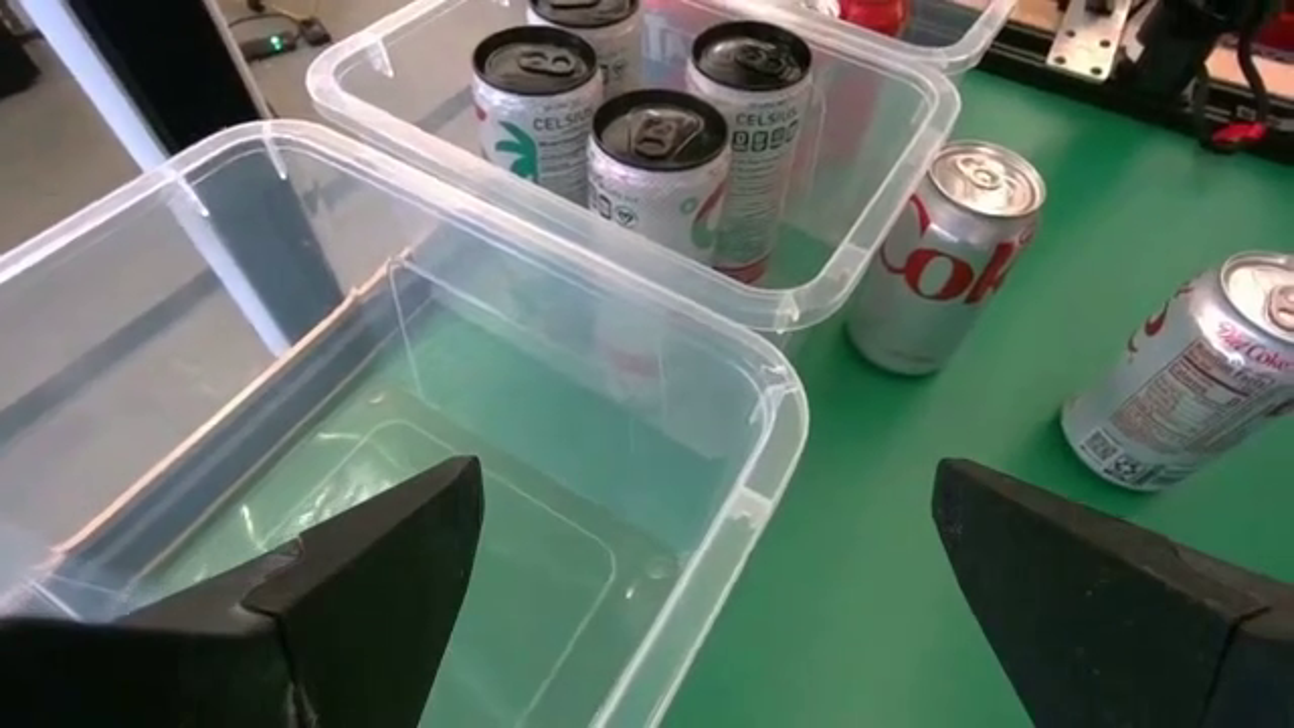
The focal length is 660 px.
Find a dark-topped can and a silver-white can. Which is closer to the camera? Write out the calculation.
Dark-topped can: pixel (753, 59), depth: about 29.3 cm
Silver-white can: pixel (658, 142), depth: about 25.6 cm
Comparison: 25.6 < 29.3
Closer: silver-white can
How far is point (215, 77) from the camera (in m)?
0.753
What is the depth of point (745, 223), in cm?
34.0
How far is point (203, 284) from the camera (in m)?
0.275
